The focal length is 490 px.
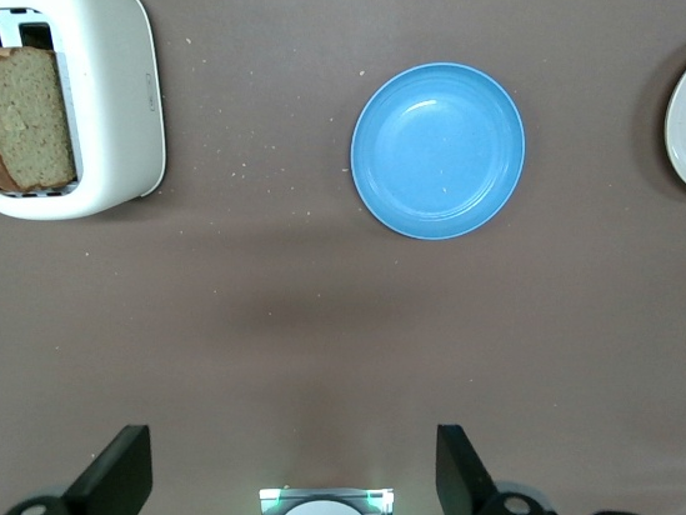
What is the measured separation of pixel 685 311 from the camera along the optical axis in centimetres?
64.8

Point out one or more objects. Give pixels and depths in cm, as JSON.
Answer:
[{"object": "blue plate", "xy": [436, 150], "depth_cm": 56.8}, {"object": "white toaster", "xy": [110, 84], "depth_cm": 41.2}]

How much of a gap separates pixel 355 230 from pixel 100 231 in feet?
1.035

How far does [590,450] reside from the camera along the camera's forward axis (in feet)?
2.317

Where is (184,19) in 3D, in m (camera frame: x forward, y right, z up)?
(0.522, -0.175, 0.263)

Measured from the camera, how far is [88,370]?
2.105 feet

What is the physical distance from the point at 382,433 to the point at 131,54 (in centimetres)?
56.4

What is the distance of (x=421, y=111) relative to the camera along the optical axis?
55.3 centimetres

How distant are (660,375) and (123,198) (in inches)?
28.27

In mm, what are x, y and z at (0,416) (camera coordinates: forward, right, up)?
(657, -479, -223)

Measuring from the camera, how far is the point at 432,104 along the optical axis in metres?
0.551

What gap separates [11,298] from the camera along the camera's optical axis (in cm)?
60.7

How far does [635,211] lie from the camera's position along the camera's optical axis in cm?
60.6

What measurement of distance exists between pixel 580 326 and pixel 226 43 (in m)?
0.566

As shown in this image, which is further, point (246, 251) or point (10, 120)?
point (246, 251)

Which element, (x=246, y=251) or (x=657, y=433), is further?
(x=657, y=433)

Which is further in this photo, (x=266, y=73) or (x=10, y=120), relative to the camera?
(x=266, y=73)

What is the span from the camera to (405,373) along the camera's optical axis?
2.164 feet
